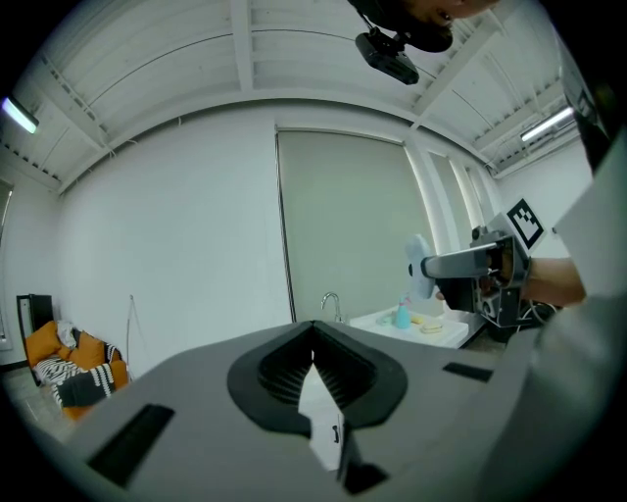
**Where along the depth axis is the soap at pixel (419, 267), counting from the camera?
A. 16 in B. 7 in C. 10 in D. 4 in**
B

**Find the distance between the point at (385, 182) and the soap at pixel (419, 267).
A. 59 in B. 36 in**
A

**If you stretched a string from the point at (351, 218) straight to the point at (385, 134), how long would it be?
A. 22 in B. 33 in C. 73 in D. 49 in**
D

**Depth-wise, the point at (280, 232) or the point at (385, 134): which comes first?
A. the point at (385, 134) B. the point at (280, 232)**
B

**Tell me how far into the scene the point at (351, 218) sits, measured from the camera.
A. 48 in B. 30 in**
A

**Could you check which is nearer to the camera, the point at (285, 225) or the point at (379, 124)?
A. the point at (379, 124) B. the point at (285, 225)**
B

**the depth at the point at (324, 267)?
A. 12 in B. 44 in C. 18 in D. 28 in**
B

